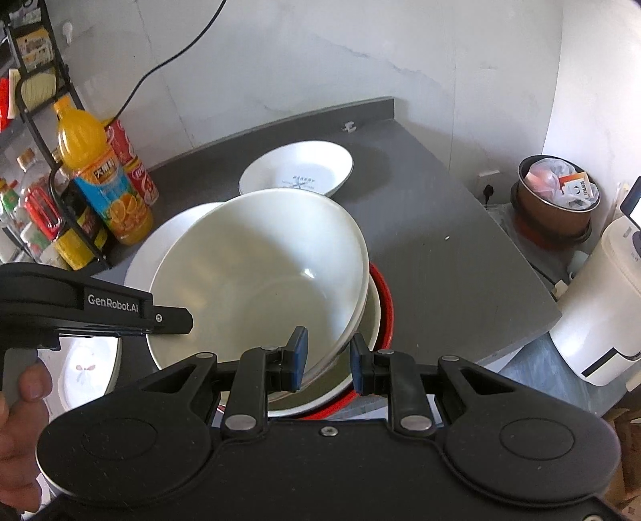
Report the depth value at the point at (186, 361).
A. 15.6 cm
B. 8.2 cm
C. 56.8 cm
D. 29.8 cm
B
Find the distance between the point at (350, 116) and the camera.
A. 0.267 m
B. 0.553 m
B
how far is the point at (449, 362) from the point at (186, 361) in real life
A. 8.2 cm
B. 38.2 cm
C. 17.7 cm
A
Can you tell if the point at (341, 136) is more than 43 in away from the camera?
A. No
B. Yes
A
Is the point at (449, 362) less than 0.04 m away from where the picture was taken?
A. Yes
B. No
B
